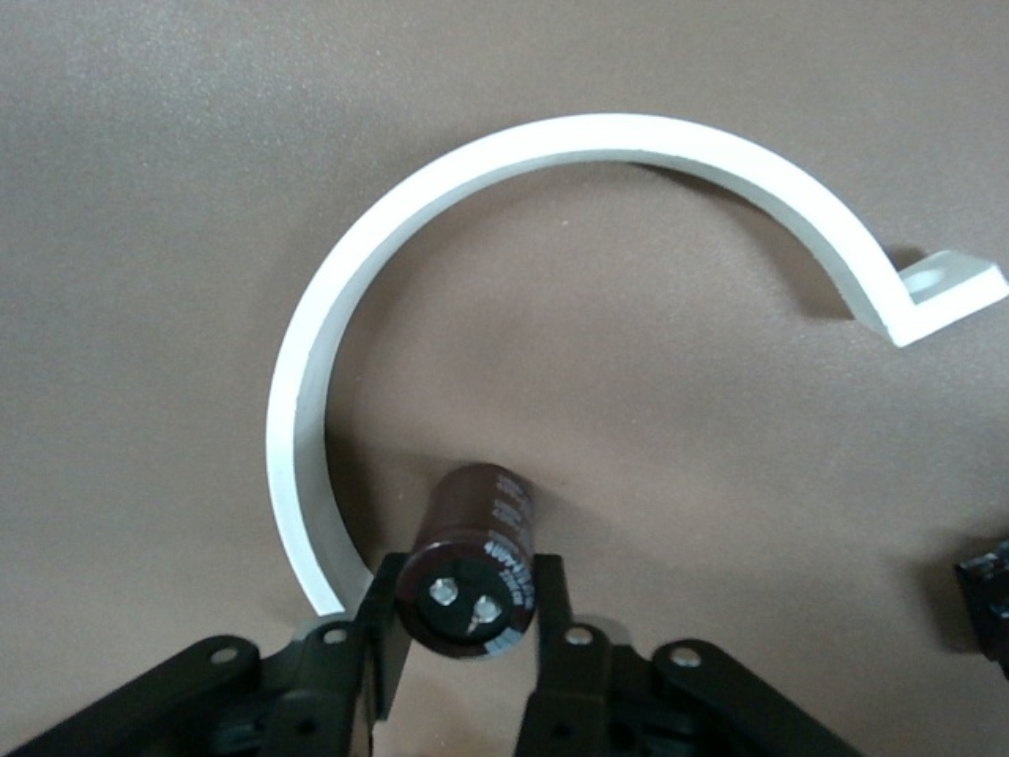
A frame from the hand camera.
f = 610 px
1. Please work out how wide the capacitor is.
I'd put it at 0.027 metres.
2. If I drew a straight line from the capacitor located at [475, 557] to the white C-shaped clip located at [333, 338], how long would it be?
That's roughly 0.063 metres.
3. From the image, estimate how long the capacitor really is.
Probably 0.048 metres.
4. What is the distance between the camera and the white C-shaped clip?
About 0.148 metres from the camera.
